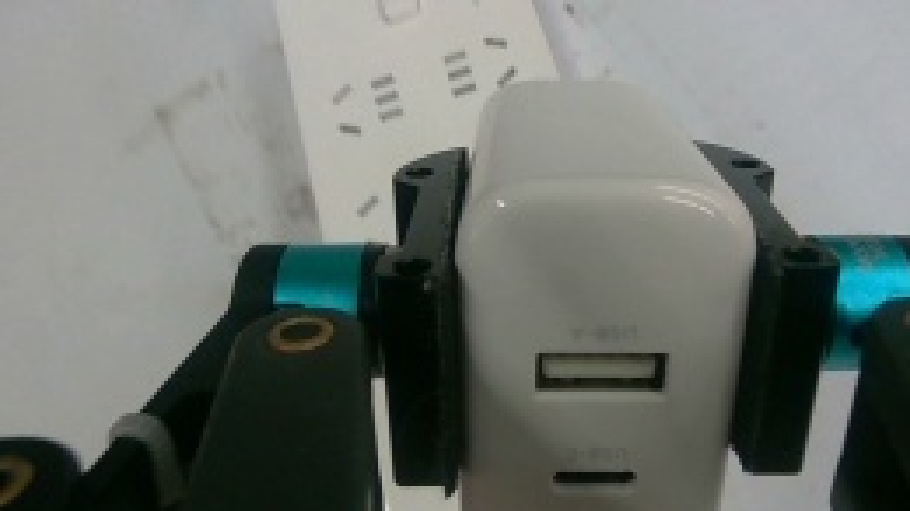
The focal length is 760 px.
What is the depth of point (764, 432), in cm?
8.9
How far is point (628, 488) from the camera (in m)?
0.093
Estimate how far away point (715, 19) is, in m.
0.275
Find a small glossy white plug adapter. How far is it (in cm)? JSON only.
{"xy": [603, 232], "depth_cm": 8.1}
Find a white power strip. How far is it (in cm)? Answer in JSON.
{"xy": [407, 22], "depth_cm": 25.7}
